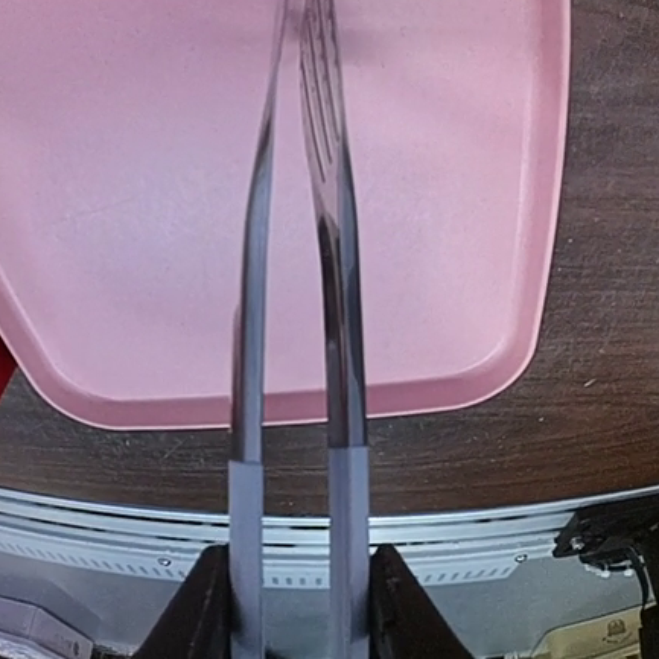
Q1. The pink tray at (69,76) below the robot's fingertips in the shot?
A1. no

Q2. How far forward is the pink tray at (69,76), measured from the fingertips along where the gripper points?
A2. approximately 9.6 centimeters

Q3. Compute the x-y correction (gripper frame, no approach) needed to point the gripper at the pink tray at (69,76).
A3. 7.2 centimeters left and 9.1 centimeters up

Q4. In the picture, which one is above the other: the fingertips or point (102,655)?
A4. the fingertips

